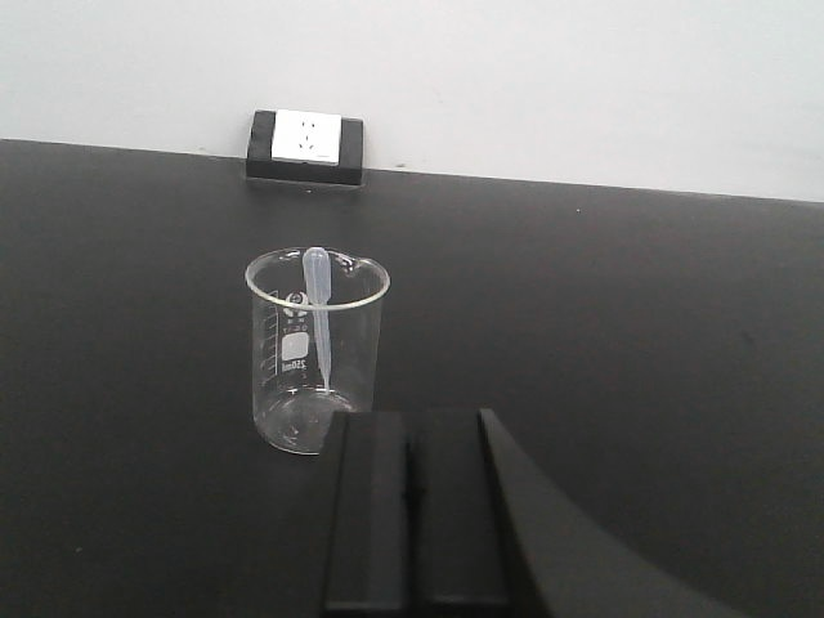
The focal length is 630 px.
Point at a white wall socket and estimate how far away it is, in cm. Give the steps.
Position in the image: (307, 135)
Endpoints: (273, 133), (339, 140)
Apparent span = √((339 − 273)² + (140 − 133)²) = 66 px
Actual span ≈ 8.6 cm
Distance from the camera = focal length × actual span ÷ apparent span = 630 × 8.6 ÷ 66 = 82.1 cm
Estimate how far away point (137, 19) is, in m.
0.799
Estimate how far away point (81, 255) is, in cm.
55.7
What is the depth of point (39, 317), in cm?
45.6
